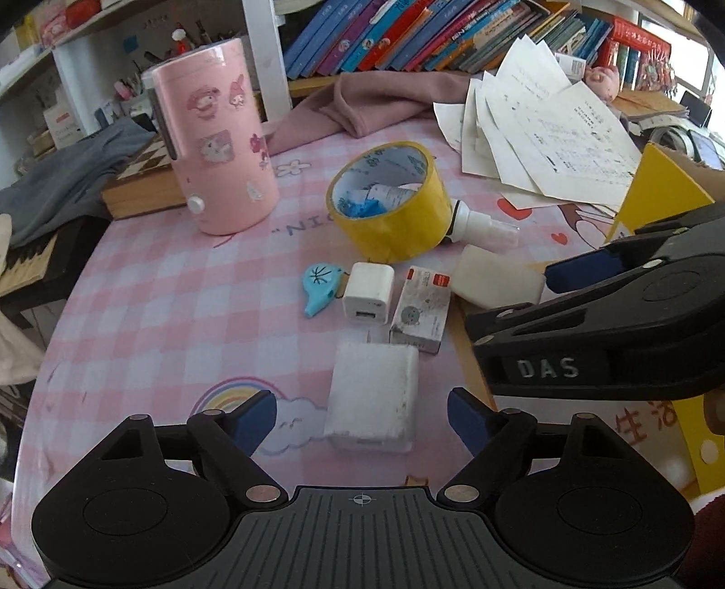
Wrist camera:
- how far apart the blue whistle-shaped tag @ (x=319, y=283) and the white spray bottle @ (x=482, y=224)
- ~12.6 cm.
- what is distance of the large white charger block @ (x=372, y=396) to the camera
- ~15.7 cm.
- Tell me how far into the scene the small printed carton @ (x=422, y=308) sits, measured from the camera.
- ~20.3 cm.
